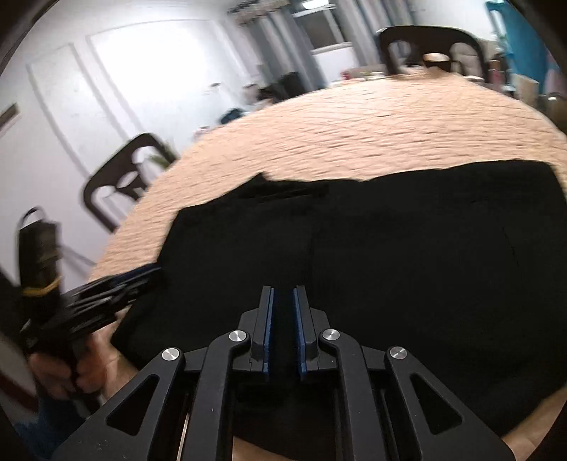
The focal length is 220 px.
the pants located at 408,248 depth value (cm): 11.6
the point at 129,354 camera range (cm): 14.5
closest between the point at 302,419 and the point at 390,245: point at 302,419
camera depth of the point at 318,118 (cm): 35.2
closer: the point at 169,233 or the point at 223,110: point at 169,233
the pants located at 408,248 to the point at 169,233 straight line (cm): 25.2
